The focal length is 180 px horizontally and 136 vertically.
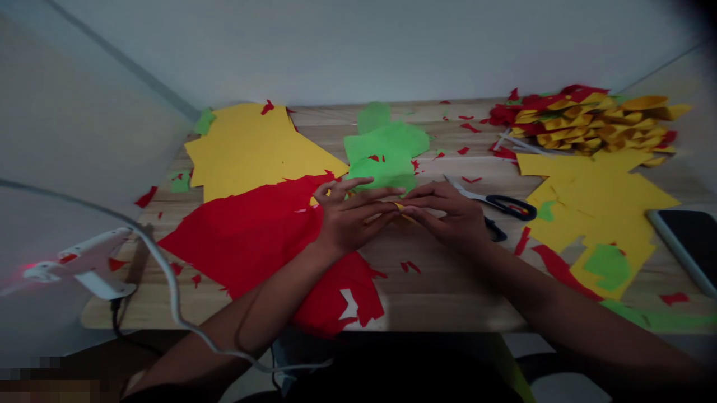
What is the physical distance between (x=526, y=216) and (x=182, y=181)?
644 millimetres

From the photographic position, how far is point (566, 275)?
24.6 centimetres

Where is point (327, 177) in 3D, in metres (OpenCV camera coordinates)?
(-0.058, -0.055, 0.331)

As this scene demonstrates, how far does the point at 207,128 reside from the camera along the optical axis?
0.42 m

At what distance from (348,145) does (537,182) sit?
14.13 inches

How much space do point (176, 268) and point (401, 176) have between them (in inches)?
16.66

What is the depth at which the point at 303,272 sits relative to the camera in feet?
0.69

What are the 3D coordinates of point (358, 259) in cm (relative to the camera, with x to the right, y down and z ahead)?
(0.1, 12.4, 27.2)

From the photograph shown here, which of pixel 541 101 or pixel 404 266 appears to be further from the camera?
pixel 541 101

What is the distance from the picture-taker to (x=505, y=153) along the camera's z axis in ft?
1.15

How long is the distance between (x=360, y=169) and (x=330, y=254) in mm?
211

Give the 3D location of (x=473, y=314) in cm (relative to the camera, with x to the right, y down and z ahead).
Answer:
(15.3, 20.4, 23.3)

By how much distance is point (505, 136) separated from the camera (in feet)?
1.20

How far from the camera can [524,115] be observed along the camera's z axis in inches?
14.18

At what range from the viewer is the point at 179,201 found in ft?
1.13

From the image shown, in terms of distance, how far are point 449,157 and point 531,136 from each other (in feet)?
0.59

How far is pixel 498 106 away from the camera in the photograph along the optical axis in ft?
1.29

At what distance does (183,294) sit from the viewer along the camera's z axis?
0.873 ft

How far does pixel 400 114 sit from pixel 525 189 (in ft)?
1.08
